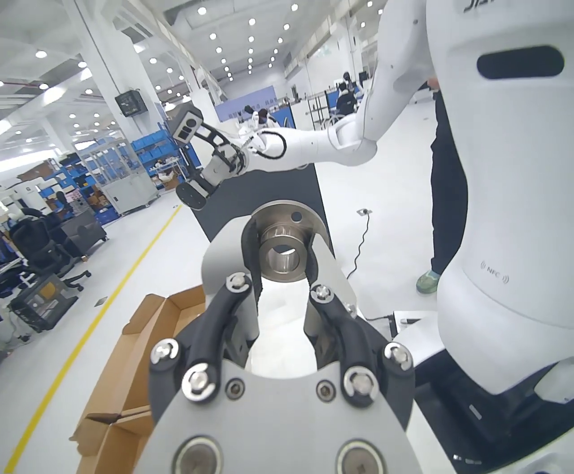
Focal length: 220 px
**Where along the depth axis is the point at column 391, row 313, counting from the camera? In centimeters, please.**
119.9

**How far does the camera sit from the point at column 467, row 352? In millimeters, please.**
316

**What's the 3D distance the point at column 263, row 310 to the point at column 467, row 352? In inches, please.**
16.6

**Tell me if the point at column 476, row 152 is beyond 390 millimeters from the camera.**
No.

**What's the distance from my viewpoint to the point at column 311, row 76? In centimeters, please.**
635.2

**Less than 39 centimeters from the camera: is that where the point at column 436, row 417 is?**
No.

